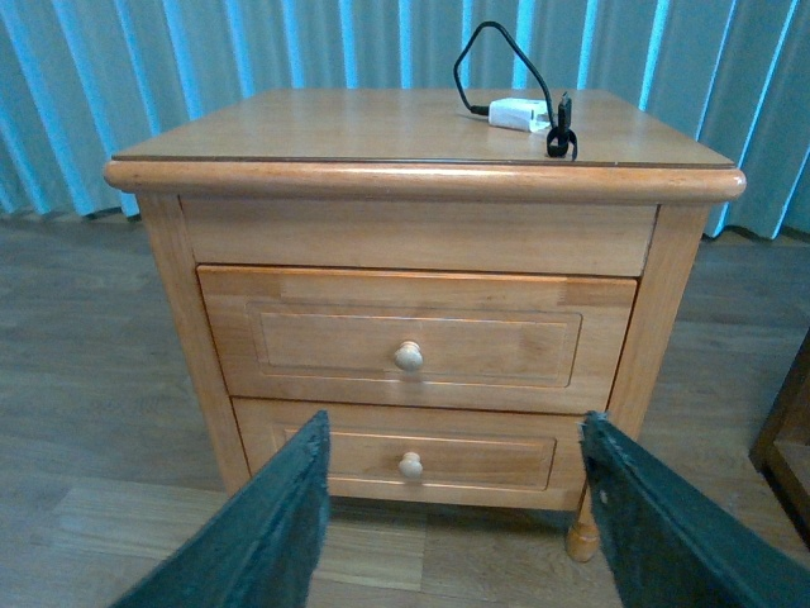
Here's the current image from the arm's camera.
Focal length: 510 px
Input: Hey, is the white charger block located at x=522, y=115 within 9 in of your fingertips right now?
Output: Nope.
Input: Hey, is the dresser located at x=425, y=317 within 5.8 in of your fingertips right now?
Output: Nope.
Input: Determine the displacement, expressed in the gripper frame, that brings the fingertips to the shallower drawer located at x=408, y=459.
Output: 0.3 in to the left, then 13.0 in down, then 11.9 in forward.
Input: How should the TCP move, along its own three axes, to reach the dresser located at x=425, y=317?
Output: 0.3 in to the right, then 6.2 in down, then 11.9 in forward.
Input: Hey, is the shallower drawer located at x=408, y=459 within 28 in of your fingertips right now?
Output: Yep.
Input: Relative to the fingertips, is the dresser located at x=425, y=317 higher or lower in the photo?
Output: Higher.
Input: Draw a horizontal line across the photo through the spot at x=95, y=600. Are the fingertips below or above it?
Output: Above.
